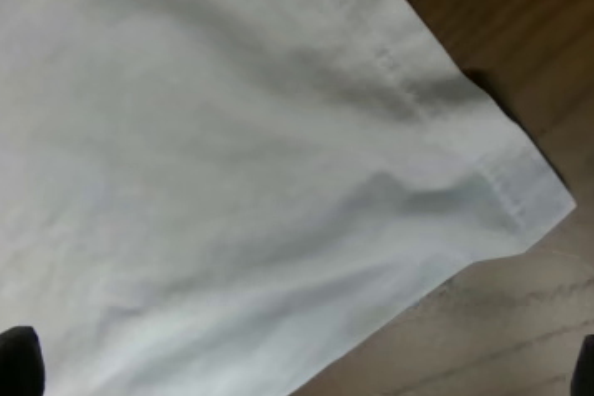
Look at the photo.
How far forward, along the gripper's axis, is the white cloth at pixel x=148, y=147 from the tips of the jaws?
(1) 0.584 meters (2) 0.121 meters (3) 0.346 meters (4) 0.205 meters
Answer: (2) 0.121 meters
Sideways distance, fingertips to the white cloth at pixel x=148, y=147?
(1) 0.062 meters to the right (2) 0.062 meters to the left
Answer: (2) 0.062 meters to the left
